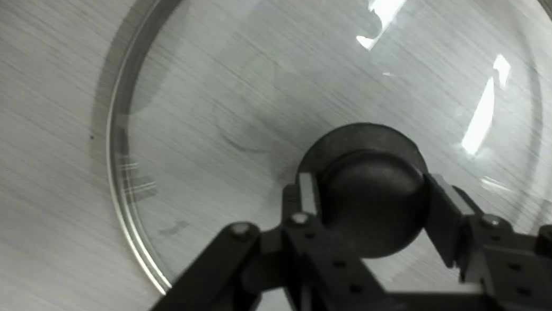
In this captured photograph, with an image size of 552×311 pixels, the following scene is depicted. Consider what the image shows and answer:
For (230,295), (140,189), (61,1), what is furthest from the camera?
(140,189)

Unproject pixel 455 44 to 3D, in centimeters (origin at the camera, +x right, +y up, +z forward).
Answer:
(9.3, 5.7, 19.7)

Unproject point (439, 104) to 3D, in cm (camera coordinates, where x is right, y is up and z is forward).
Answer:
(8.8, 2.7, 20.6)

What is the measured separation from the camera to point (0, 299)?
0.233 meters

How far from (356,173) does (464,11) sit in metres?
0.111

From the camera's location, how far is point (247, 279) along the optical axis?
0.112m

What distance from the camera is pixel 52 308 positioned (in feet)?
0.773

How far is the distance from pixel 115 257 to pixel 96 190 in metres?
0.041

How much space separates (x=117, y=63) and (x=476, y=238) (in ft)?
0.585

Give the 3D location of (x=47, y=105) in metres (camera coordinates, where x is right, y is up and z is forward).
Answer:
(-0.116, 0.025, 0.205)

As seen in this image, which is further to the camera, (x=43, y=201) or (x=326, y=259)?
(x=43, y=201)

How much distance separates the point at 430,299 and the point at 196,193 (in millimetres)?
151

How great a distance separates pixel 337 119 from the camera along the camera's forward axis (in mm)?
208

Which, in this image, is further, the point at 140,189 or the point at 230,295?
the point at 140,189

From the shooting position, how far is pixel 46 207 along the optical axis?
21.9 centimetres

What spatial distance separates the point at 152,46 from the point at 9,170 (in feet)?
0.334

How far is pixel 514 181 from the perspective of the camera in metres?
0.219

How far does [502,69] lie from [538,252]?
4.76 inches

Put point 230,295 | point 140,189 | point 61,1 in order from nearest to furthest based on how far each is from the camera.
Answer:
1. point 230,295
2. point 61,1
3. point 140,189

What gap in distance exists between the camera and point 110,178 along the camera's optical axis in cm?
21.3

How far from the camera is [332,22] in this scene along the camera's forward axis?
194 millimetres

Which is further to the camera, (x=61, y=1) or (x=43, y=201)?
(x=43, y=201)

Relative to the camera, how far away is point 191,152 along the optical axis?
0.213 meters
